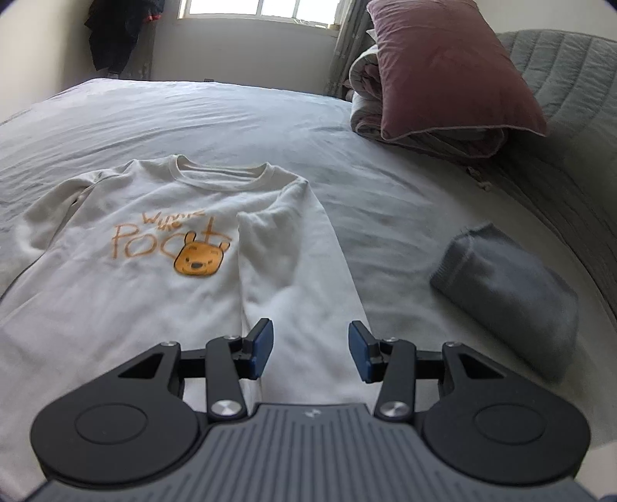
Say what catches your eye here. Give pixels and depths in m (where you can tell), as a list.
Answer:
- pink pillow (443, 69): 0.463 m
- quilted headboard (571, 77)
- folded grey garment (508, 293): 0.227 m

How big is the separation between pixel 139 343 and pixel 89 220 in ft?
0.610

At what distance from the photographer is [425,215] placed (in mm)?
393

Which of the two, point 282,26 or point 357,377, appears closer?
point 357,377

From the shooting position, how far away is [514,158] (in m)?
0.639

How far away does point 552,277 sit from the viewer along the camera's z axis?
0.845ft

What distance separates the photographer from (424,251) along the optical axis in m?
0.327

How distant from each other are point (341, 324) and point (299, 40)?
2.246 m

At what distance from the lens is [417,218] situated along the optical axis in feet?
1.250

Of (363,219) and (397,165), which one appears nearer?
(363,219)

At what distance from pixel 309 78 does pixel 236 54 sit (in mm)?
611

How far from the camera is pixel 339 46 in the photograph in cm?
160.9

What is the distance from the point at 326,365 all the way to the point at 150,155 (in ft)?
1.391

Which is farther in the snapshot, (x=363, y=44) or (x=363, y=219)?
(x=363, y=44)

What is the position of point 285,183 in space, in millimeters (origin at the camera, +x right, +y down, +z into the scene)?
(-36, -103, 387)

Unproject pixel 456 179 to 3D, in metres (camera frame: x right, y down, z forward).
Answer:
(0.326, -0.175, 0.573)

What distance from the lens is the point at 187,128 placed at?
52.3cm

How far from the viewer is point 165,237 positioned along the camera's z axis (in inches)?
10.11
